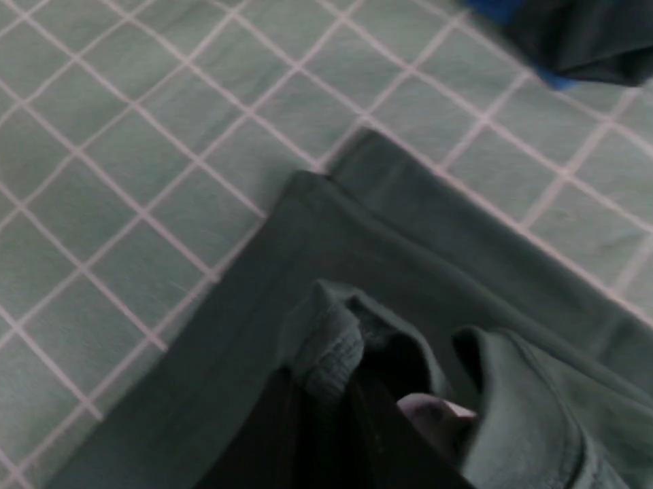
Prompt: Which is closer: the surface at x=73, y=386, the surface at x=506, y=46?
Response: surface at x=73, y=386

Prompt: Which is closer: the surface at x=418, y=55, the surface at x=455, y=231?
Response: surface at x=455, y=231

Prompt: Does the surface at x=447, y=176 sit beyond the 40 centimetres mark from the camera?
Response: No.

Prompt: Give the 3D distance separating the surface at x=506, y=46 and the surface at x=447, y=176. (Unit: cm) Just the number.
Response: 8.9

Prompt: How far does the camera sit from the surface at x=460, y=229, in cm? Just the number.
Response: 29.5

